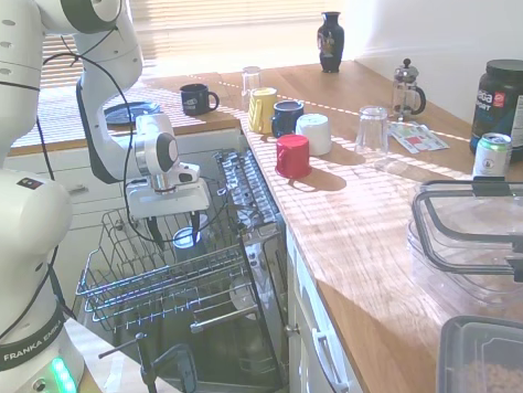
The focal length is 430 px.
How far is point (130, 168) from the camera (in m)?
0.92
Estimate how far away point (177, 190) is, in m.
1.05
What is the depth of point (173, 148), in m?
0.97
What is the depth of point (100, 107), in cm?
84.3
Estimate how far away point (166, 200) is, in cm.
105.8
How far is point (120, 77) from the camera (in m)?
0.79
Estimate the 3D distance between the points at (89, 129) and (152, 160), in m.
0.14
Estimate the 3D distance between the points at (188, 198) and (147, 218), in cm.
12.0
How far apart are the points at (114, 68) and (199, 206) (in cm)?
42.8
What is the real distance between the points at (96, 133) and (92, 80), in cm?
13.0
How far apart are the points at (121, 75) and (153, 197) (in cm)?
37.9
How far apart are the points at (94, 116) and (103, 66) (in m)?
0.13
